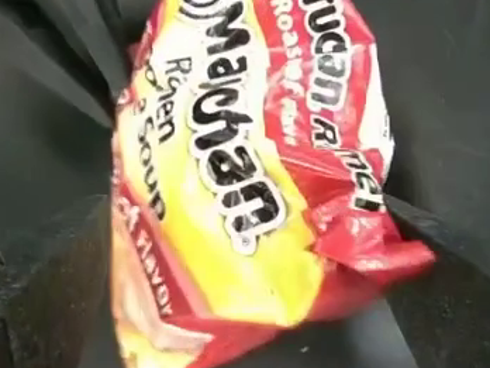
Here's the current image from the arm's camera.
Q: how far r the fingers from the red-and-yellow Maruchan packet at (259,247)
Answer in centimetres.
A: 1.2
